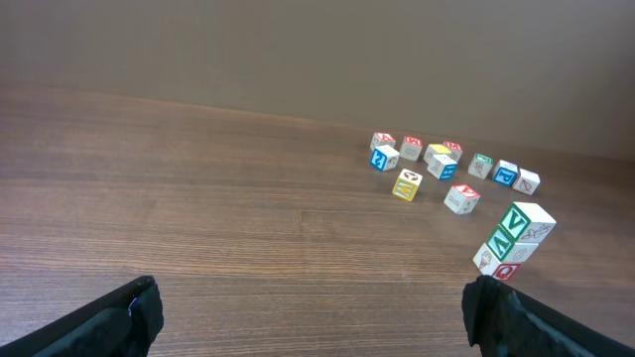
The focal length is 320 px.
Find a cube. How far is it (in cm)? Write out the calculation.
Position in the image: (409, 181)
Edge pixels: (400, 197), (413, 172)
Apparent size = sqrt((413 - 400)**2 + (197 - 172)**2) = 28 px
Actual size ~ 3.9 cm
Depth = focal length * actual size / apparent size = 320 * 3.9 / 28 = 44.6 cm
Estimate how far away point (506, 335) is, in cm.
8.1
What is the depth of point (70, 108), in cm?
49.1
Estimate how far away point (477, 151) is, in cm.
65.9
